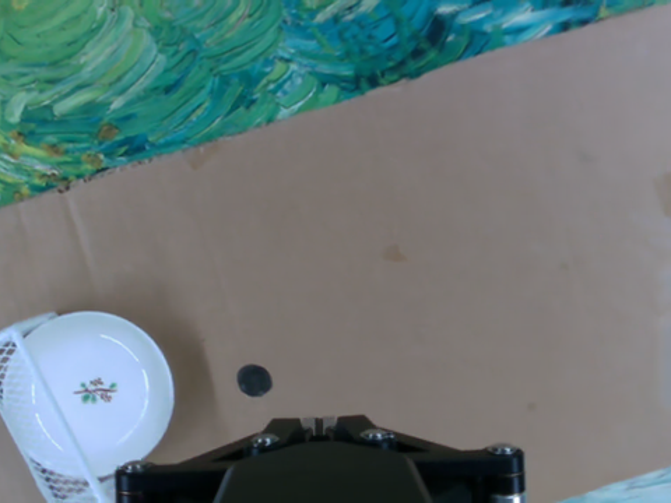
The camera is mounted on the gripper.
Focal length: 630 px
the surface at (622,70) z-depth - 42.1 cm.
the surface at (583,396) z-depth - 42.0 cm.
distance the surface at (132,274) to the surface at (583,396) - 30.9 cm.
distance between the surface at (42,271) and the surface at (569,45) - 37.7 cm.
